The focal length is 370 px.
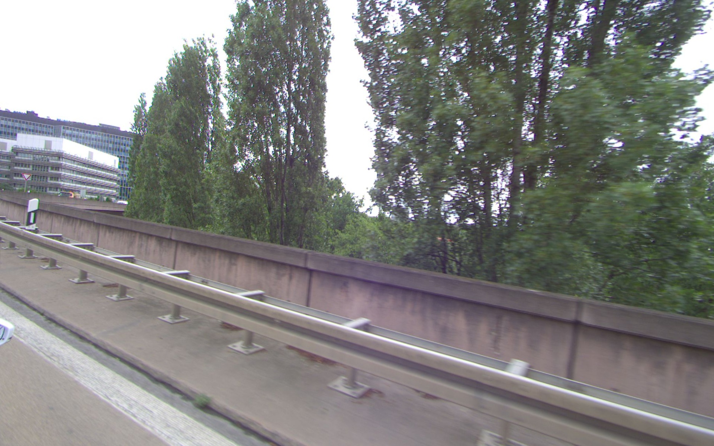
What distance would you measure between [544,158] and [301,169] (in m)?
10.1

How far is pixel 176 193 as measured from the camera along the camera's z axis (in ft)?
74.4

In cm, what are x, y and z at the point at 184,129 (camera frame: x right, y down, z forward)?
(-1057, -607, 2226)

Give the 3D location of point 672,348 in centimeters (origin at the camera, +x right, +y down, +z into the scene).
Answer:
(257, 90, 300)

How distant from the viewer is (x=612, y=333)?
3177 mm

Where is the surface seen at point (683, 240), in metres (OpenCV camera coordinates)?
(3.82, 0.09, 4.32)

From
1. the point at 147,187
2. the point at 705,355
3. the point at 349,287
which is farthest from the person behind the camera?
the point at 147,187

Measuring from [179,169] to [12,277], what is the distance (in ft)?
60.8

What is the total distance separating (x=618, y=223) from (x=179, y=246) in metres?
6.17

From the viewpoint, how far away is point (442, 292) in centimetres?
379

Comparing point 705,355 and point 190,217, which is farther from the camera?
point 190,217

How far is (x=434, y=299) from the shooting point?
3.96 meters

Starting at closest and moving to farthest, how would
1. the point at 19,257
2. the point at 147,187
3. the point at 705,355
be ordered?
the point at 705,355, the point at 19,257, the point at 147,187

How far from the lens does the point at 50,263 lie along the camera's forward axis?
22.2ft

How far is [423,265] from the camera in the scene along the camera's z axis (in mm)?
6369

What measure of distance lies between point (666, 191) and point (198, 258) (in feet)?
21.5

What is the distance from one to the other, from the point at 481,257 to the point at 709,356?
4270mm

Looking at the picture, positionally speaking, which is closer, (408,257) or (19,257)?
(408,257)

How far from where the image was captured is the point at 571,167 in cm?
449

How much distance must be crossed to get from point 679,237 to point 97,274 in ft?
24.3

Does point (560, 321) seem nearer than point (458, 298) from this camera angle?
Yes

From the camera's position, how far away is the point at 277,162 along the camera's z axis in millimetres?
14101

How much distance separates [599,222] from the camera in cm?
361
